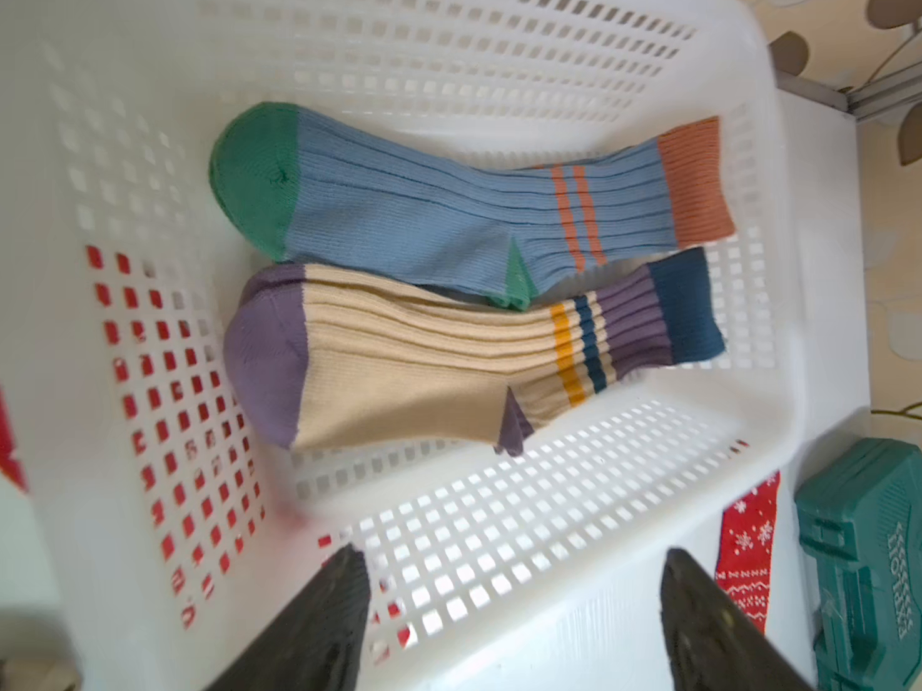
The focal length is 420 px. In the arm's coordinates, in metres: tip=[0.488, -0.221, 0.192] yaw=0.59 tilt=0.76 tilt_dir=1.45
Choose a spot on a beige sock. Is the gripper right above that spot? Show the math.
Beige sock: pixel (423, 361)
Going straight down, the gripper lands at: (358, 449)
Gap right in the image ≈ 0.028 m
Gap up in the image ≈ 0.046 m
Image right, in the arm's axes = (cos(yaw), sin(yaw)) = (cos(0.59), sin(0.59)) = (0.831, 0.556)
Image up, in the arm's axes = (-sin(yaw), cos(yaw)) = (-0.556, 0.831)
Move = gap right × image right + gap up × image up = 0.028 × (0.831, 0.556) + 0.046 × (-0.556, 0.831) = (-0.002, 0.054) m
New position = tip + move = (0.488, -0.221) + (-0.002, 0.054) = (0.486, -0.167) m
Distance to move = √((-0.002)² + 0.054²) = 0.054 m
Lined up (within 0.02 m)? 0.054 ≥ 0.02, so no
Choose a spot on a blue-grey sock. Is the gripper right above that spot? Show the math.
Blue-grey sock: pixel (423, 219)
Going straight down, the gripper lands at: (358, 449)
Gap right in the image ≈ 0.025 m
Gap up in the image ≈ 0.118 m
Image right, in the arm's axes = (cos(yaw), sin(yaw)) = (cos(0.59), sin(0.59)) = (0.831, 0.556)
Image up, in the arm's axes = (-sin(yaw), cos(yaw)) = (-0.556, 0.831)
Move = gap right × image right + gap up × image up = 0.025 × (0.831, 0.556) + 0.118 × (-0.556, 0.831) = (-0.045, 0.112) m
New position = tip + move = (0.488, -0.221) + (-0.045, 0.112) = (0.443, -0.109) m
Distance to move = √((-0.045)² + 0.112²) = 0.121 m
Lined up (within 0.02 m)? 0.121 ≥ 0.02, so no
